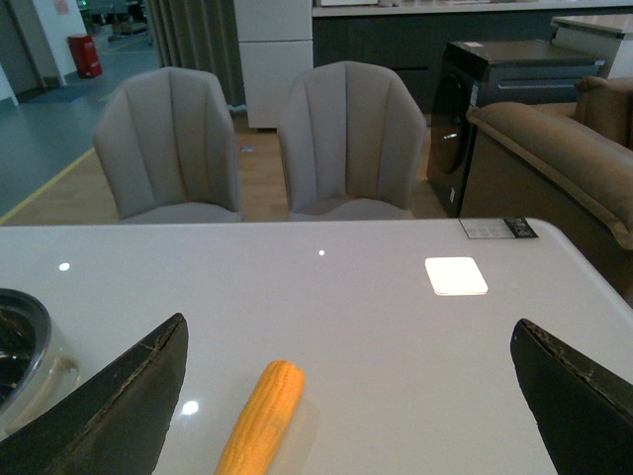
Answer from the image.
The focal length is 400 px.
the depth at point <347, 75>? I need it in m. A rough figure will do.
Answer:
1.19 m
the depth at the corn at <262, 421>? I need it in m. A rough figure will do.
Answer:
0.39 m
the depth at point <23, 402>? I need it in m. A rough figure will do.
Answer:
0.33 m
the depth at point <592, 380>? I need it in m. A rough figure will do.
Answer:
0.08 m
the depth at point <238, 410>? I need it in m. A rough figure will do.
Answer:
0.45 m
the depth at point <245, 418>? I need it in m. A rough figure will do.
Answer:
0.39 m
